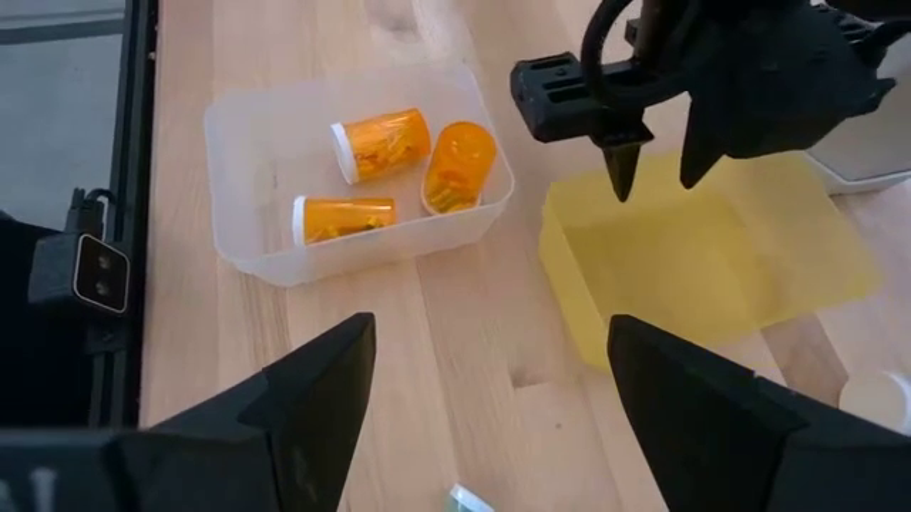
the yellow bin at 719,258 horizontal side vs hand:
right
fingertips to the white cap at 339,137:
left 0.094 meters, up 0.020 meters, forward 0.247 meters
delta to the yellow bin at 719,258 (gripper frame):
right 0.199 meters, down 0.071 meters, forward 0.238 meters
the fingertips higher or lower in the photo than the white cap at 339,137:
lower
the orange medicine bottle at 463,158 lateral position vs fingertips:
left 0.004 meters
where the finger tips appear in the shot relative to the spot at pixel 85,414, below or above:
above
